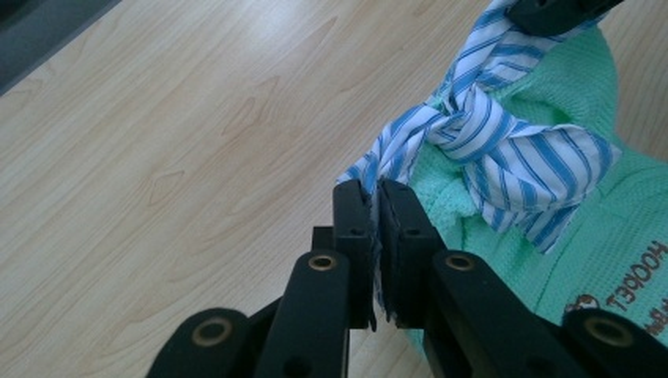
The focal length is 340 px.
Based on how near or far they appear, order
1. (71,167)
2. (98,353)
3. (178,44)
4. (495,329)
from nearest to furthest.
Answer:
(495,329) → (98,353) → (71,167) → (178,44)

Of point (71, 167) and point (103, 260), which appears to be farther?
point (71, 167)

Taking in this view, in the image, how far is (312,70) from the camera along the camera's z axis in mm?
258

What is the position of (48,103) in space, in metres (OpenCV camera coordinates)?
(-0.232, -0.070, 0.274)

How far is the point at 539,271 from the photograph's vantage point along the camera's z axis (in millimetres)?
182

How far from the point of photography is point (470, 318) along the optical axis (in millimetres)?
54

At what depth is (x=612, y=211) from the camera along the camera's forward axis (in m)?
0.19

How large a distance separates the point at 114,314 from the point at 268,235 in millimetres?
104

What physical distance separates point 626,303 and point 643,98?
13.6 centimetres

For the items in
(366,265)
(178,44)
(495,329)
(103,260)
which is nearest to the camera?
(495,329)

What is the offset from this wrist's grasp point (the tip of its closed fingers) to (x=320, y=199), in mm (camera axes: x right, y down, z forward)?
(-18, -1, 104)

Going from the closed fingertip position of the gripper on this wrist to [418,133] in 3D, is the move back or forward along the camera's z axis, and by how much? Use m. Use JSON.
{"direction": "back", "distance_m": 0.018}

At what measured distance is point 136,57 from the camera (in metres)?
0.28

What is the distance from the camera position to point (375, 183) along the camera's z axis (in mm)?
96

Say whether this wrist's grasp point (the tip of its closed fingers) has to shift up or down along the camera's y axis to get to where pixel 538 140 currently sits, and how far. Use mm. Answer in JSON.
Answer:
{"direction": "up", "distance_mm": 22}

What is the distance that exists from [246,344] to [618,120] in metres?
0.26

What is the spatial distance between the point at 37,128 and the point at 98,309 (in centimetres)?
16.1

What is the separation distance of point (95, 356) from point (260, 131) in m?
0.17

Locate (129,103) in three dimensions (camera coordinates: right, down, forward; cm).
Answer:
(-16.0, -6.7, 26.5)

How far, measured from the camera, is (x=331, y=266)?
0.228 feet

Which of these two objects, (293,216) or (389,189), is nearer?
(389,189)

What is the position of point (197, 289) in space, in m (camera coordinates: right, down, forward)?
(-0.082, 0.060, 0.205)

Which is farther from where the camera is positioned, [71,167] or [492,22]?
[71,167]

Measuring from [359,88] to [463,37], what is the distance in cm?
8.9

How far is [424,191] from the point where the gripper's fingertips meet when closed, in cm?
2.1

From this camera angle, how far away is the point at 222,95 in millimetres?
258

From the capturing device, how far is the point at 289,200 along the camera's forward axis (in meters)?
0.22
